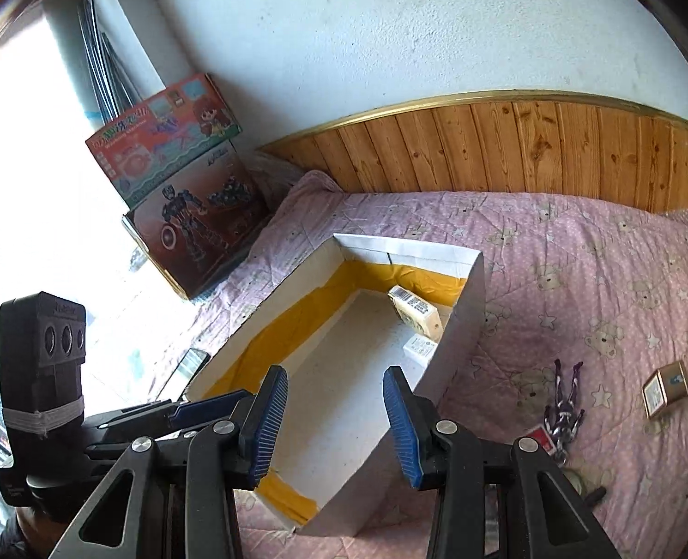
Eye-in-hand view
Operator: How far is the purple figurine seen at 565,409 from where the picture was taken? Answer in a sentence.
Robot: Its depth is about 20.1 cm.
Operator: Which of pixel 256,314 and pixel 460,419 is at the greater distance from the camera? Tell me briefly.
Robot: Pixel 256,314.
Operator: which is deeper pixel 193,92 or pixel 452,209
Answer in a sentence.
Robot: Pixel 193,92 is deeper.
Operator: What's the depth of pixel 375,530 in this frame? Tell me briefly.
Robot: Depth: 19.7 cm.
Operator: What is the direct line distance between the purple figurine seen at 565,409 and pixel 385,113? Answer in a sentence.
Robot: It's about 65.7 cm.
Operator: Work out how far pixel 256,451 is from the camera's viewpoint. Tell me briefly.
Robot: 6.8 cm.
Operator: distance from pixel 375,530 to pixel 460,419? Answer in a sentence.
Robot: It comes to 14.8 cm.
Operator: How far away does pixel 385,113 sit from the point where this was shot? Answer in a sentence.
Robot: The camera is 58.4 cm from pixel 385,113.
